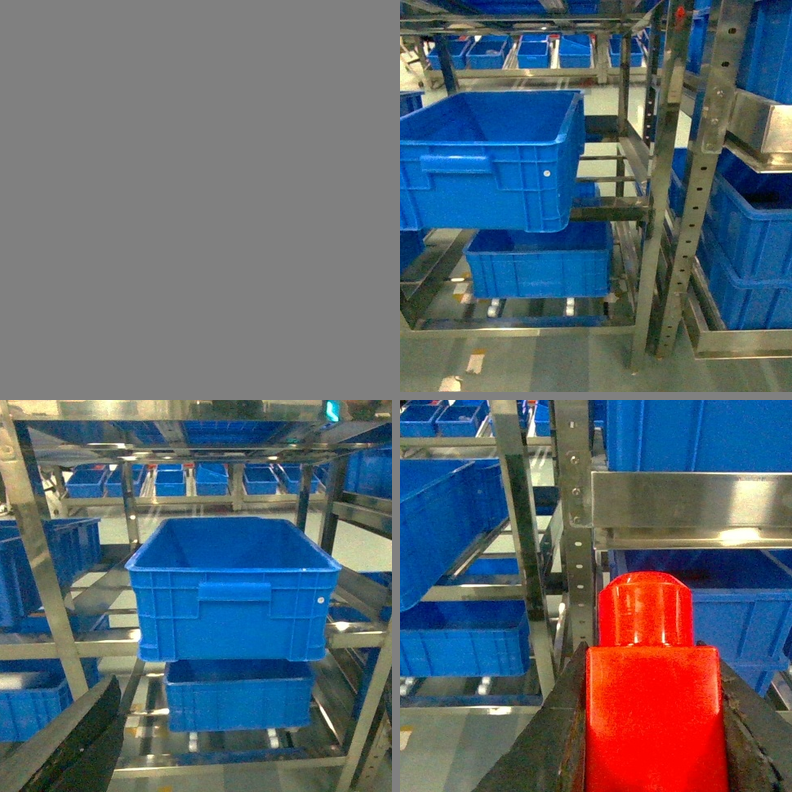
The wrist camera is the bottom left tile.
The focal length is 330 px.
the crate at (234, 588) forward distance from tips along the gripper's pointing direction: 34.1 cm
